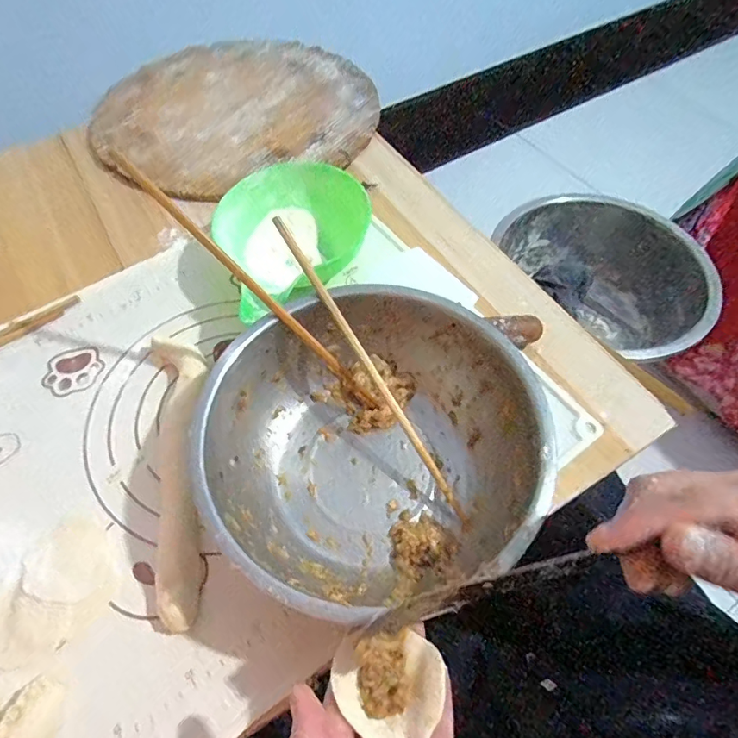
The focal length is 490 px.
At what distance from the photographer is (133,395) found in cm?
41.7

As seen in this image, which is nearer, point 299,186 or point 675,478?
point 675,478

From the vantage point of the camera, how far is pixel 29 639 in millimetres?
314

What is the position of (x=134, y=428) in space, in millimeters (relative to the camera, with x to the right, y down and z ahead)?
(-193, 49, 400)

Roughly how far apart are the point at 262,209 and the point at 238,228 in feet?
0.113

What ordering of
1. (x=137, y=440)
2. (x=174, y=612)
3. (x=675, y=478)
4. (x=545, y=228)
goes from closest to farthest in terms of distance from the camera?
1. (x=675, y=478)
2. (x=174, y=612)
3. (x=137, y=440)
4. (x=545, y=228)

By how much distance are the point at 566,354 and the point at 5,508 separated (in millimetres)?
471

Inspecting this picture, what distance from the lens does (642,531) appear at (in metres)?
0.204

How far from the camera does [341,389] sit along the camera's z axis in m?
0.416

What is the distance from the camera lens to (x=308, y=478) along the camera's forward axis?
0.378m

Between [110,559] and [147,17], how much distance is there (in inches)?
34.93

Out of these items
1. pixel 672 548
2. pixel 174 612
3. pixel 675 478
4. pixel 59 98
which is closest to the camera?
pixel 672 548

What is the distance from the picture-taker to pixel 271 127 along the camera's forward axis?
61.3cm

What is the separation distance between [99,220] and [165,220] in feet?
0.242

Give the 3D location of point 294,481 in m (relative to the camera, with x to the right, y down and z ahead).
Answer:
(-0.058, 0.087, 0.375)

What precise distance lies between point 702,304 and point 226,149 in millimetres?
654

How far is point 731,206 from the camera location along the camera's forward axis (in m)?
0.769

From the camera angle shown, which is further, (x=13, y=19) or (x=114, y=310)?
(x=13, y=19)

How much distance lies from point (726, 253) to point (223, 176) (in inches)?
32.11

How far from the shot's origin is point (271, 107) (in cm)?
63.5

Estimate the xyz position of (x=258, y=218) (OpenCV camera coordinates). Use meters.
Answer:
(-0.112, -0.152, 0.490)

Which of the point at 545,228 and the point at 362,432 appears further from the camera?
the point at 545,228

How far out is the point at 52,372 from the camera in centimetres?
42.6
